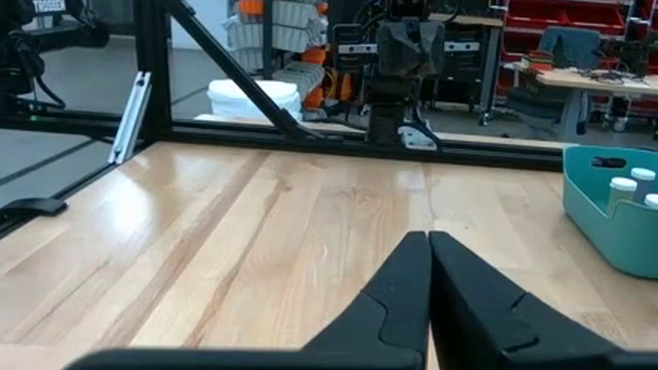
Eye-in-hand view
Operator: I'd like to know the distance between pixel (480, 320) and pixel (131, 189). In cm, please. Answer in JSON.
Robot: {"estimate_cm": 60.2}
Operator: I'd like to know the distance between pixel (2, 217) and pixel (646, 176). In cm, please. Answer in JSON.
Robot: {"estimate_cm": 71.9}
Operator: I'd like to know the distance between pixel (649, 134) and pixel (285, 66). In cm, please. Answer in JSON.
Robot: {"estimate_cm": 294.7}
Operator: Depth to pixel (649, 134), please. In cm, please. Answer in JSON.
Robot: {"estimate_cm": 361.7}
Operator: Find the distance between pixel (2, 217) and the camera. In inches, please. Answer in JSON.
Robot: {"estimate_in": 21.0}
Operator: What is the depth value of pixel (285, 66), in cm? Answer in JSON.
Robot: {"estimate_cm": 291.7}
